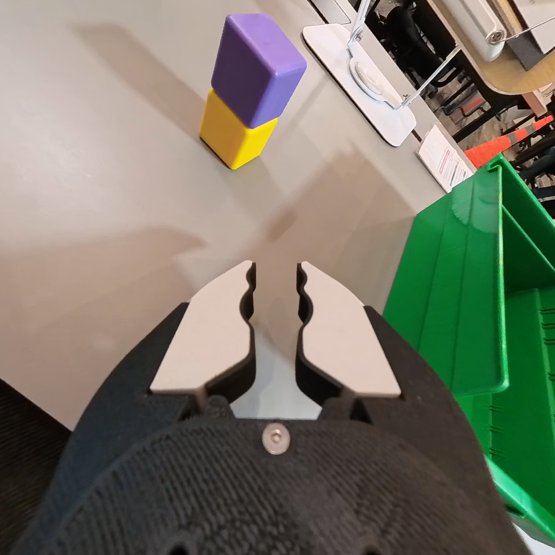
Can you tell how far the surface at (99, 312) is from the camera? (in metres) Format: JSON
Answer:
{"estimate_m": 0.129}
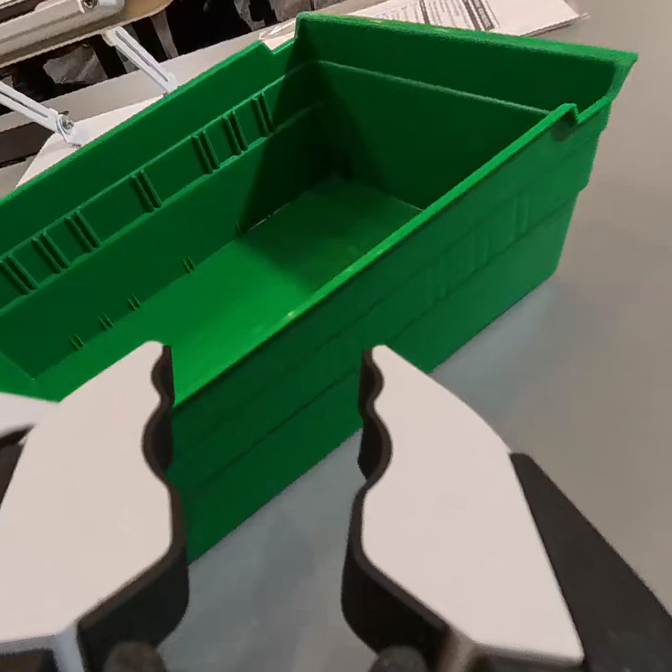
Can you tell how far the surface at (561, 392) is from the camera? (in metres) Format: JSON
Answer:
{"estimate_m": 0.243}
